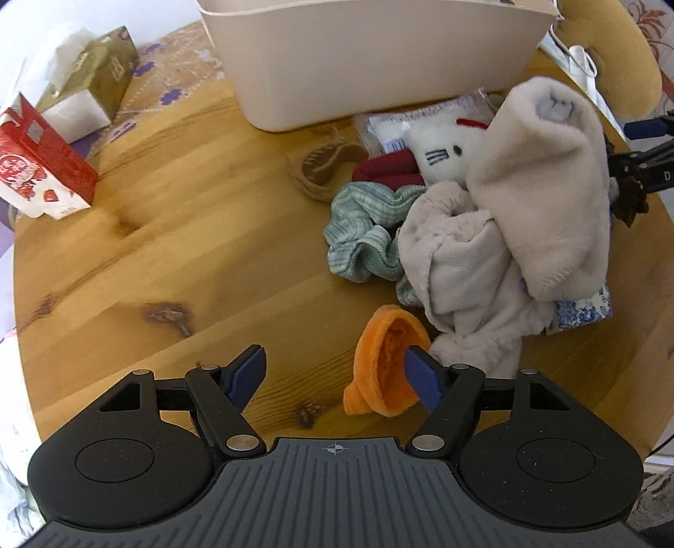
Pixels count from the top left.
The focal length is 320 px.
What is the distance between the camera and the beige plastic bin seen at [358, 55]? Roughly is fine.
16 cm

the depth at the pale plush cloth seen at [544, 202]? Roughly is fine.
11 cm

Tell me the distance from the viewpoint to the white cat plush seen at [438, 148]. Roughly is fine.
18 cm

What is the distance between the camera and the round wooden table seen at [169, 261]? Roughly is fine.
20 cm

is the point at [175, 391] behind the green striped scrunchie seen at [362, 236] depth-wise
no

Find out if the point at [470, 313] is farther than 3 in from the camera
yes

